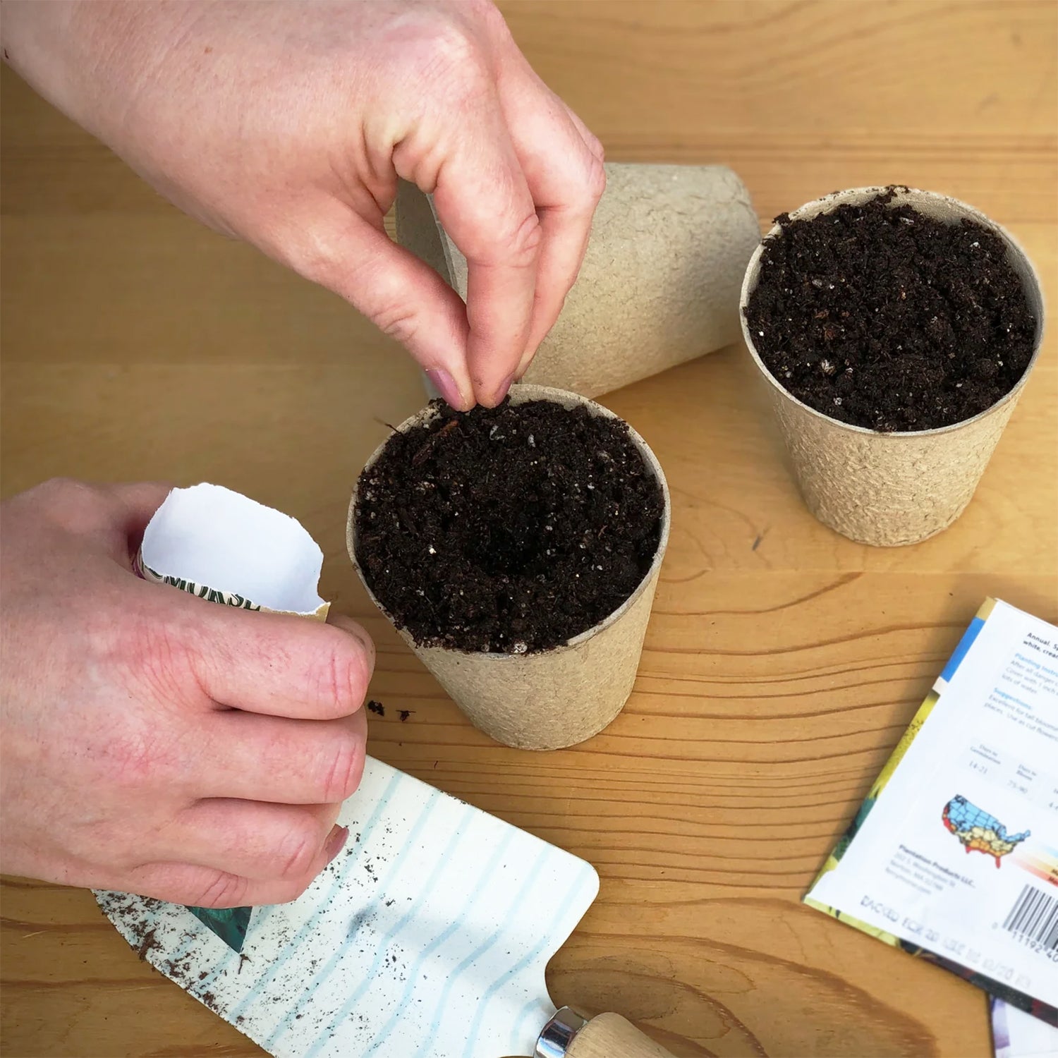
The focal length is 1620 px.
the point at x=498, y=462 or the point at x=745, y=450 nearer camera: point at x=498, y=462
the peat pot filled with soil located at x=518, y=556 distance from viewpoint (cm): 38.6
distance between the pot rim located at x=524, y=396 and the peat pot filled with soil located at x=518, y=556 (cm): 4.0
the point at x=809, y=522 depth beyond the point at x=600, y=606 (cm): 7.8
